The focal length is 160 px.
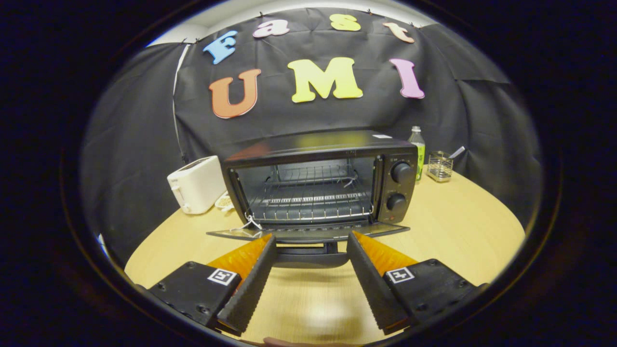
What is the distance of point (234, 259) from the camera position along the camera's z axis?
0.086 metres

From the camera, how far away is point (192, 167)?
0.358m

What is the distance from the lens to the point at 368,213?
0.275 meters

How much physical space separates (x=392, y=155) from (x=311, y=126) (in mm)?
543

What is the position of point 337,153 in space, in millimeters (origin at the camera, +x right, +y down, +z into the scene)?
(35, -37, 218)

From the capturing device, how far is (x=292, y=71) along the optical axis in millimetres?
608

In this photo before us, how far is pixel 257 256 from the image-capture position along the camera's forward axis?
0.097m

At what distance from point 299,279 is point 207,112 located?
926mm

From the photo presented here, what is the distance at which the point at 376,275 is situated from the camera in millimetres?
67

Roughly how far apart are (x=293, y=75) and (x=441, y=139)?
92.5cm

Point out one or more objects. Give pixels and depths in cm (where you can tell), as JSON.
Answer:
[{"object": "green bottle", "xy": [417, 149]}, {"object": "door handle", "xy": [311, 258]}, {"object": "black toaster oven", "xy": [317, 180]}, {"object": "wire rack", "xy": [308, 199]}, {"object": "white pop-up toaster", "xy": [195, 185], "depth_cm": 36.0}, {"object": "wire holder", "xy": [439, 166]}]

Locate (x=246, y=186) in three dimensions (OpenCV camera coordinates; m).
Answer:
(-0.129, 0.025, 0.281)

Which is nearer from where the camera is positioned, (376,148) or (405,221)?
(376,148)

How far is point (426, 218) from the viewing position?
0.267 m

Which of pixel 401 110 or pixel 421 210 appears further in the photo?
pixel 401 110

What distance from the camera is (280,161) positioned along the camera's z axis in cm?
22.9

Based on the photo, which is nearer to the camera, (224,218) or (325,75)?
(224,218)

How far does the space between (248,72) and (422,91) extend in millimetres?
970
